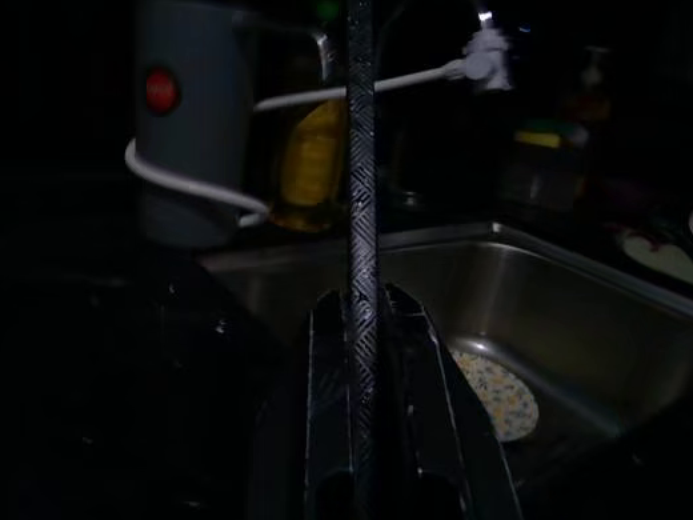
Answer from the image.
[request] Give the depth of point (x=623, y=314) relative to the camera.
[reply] 71.1 cm
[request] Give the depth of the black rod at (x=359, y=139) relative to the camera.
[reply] 10.6 cm
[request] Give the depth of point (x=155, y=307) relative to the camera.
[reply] 43.5 cm
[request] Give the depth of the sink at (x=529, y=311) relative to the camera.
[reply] 79.8 cm
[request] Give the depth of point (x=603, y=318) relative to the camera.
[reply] 73.0 cm
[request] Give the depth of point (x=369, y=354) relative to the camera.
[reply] 8.7 cm
